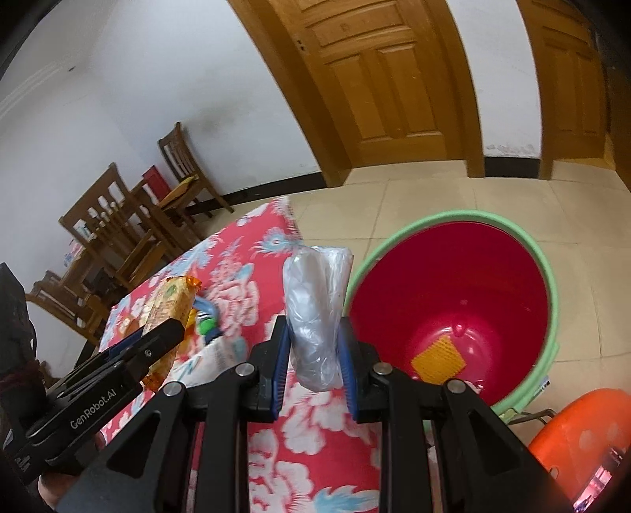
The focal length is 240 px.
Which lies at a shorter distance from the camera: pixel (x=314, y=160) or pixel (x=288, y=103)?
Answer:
Pixel (x=288, y=103)
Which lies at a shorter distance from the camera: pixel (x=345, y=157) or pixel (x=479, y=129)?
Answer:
Pixel (x=479, y=129)
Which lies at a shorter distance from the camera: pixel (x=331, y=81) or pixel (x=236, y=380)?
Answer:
Pixel (x=236, y=380)
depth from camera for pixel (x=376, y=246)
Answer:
104.8 centimeters
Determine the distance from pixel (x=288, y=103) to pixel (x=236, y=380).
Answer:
142.6 centimeters
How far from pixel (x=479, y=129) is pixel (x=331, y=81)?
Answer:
86.7 centimeters
